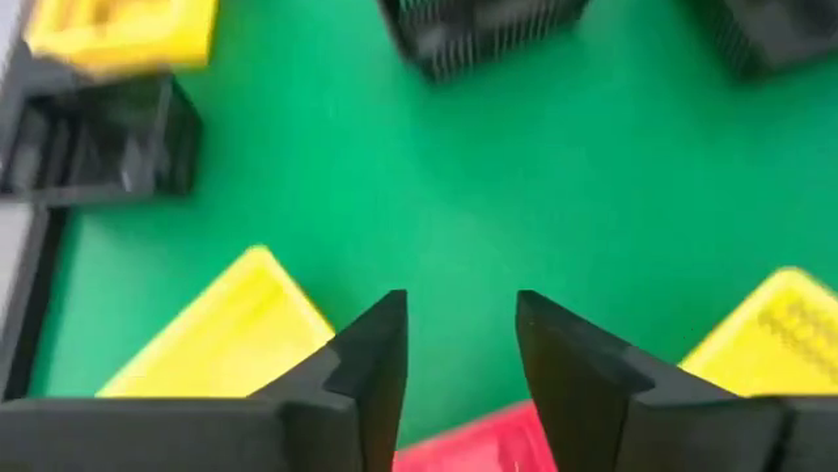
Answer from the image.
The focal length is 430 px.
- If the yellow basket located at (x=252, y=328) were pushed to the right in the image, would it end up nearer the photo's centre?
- Yes.
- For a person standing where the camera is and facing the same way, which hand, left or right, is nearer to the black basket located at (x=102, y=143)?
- Left.
